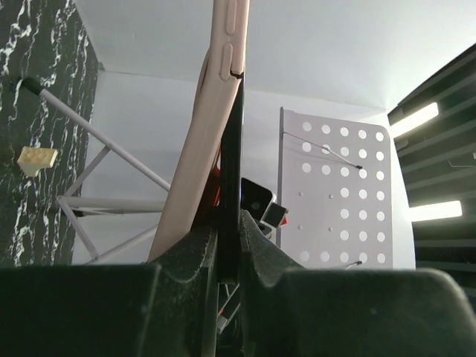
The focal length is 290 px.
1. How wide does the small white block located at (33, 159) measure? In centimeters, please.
5.4
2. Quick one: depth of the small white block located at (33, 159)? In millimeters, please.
457
